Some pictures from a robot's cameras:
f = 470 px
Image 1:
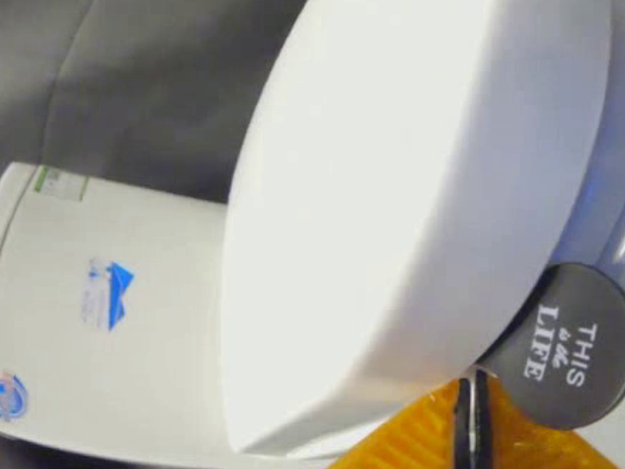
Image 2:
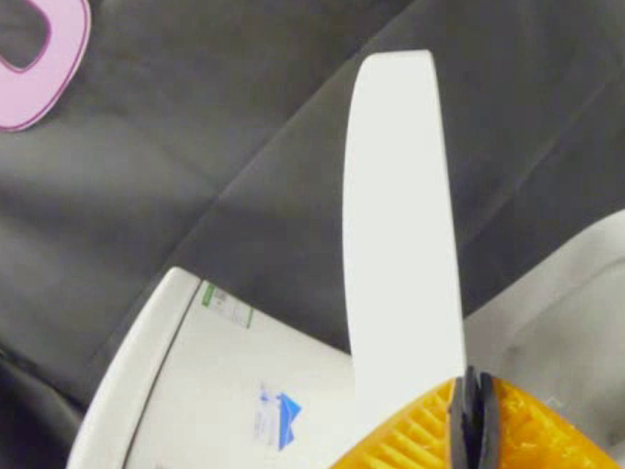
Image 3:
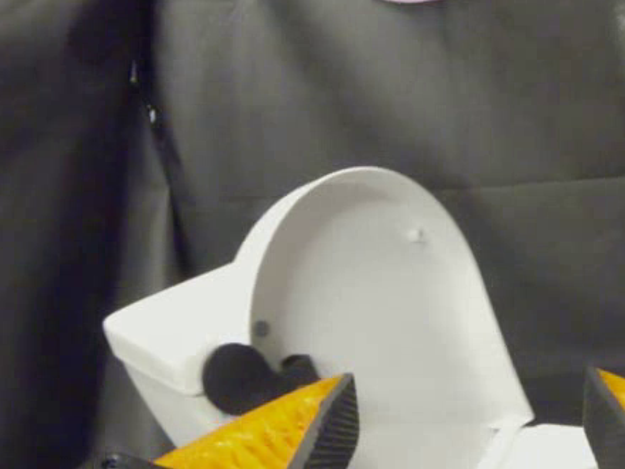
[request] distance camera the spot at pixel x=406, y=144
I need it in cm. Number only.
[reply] 65.9
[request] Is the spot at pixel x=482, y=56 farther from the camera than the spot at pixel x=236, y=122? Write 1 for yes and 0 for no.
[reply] 0
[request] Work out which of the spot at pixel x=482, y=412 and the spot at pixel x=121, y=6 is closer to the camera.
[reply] spot at pixel x=482, y=412
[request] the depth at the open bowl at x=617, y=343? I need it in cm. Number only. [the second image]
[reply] 41.9
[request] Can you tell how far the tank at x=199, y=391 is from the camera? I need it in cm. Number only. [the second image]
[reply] 40.6
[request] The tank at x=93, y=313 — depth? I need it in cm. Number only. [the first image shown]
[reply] 41.2
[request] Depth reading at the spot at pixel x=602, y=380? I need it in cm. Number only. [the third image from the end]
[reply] 8.4
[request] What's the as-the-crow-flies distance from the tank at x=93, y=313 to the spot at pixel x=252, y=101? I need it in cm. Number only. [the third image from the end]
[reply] 41.5
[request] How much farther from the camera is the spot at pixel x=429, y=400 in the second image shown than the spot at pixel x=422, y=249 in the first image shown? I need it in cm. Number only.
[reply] 2.7
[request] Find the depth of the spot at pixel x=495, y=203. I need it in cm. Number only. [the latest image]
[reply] 64.2
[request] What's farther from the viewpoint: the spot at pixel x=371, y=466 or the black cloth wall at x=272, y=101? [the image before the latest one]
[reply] black cloth wall at x=272, y=101
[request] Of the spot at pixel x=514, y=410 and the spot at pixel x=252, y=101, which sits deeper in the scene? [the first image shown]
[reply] spot at pixel x=252, y=101
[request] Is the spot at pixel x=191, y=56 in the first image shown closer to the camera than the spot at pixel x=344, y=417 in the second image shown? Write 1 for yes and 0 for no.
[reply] 0
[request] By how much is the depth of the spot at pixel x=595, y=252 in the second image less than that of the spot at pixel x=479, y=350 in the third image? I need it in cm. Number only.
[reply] 12.3
